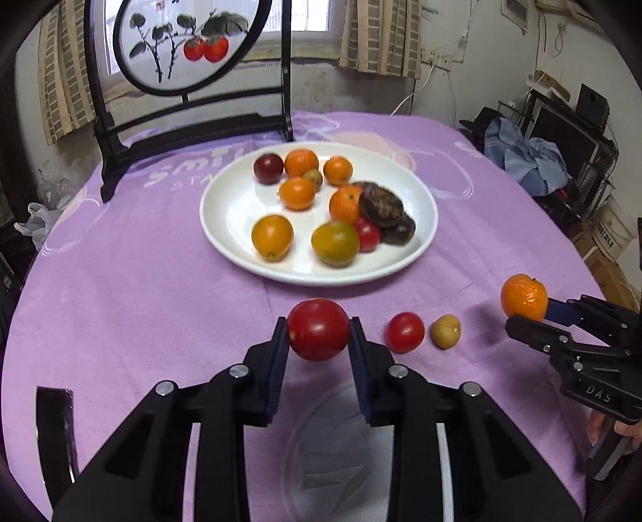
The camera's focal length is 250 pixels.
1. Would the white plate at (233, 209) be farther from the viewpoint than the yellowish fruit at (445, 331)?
Yes
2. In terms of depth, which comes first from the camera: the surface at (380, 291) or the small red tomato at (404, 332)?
The small red tomato at (404, 332)
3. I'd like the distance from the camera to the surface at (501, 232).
Around 264 mm
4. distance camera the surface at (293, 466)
Around 118 mm
